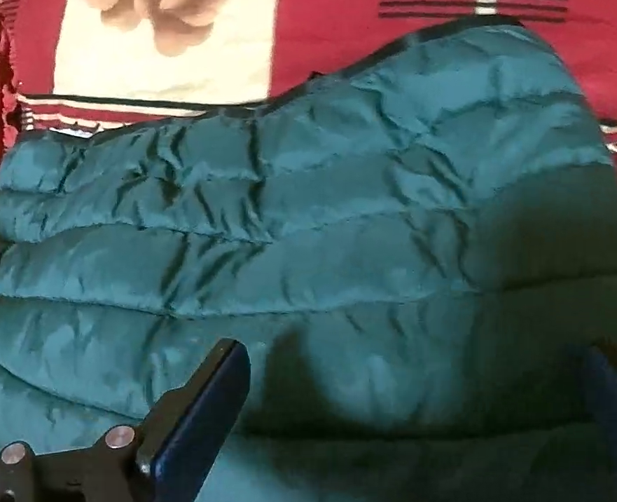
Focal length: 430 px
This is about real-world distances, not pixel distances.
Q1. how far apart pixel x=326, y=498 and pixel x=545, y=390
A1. 0.073 meters

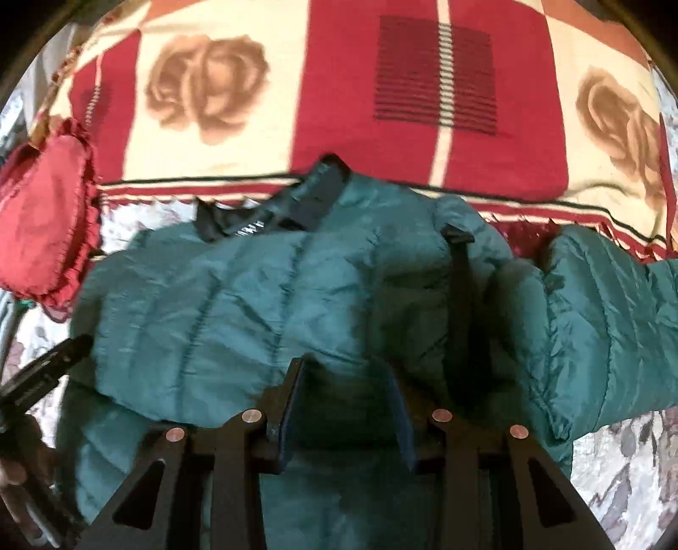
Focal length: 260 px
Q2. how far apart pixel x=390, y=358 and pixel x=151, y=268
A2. 0.203 meters

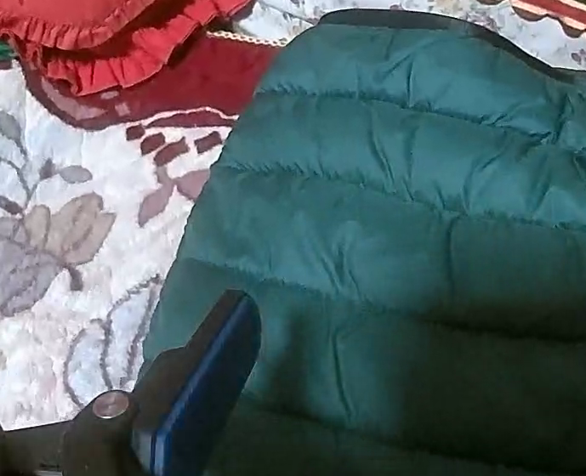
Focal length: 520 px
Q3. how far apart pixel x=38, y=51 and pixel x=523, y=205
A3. 0.430 meters

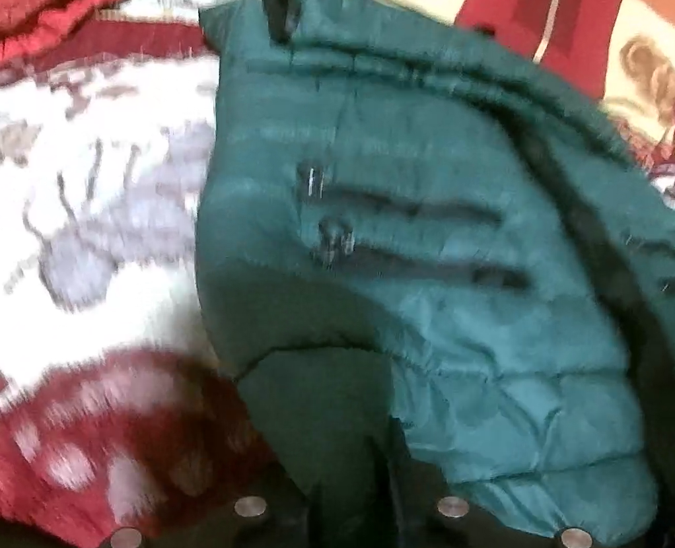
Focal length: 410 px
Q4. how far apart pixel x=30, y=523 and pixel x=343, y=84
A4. 0.316 meters

